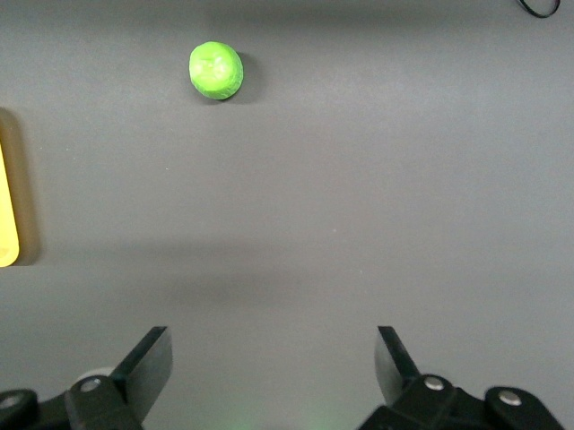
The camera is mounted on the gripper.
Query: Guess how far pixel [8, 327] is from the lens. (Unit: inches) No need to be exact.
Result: I'd say 25 inches.
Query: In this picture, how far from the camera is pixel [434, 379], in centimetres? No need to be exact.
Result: Pixel [434, 379] sits about 11 centimetres away.
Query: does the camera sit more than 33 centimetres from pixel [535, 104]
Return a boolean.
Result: True
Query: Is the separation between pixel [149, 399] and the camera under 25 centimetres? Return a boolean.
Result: True
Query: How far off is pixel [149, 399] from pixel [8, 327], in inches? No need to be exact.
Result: About 27 inches, straight-line.
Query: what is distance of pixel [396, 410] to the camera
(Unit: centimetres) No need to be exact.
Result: About 9 centimetres from the camera.
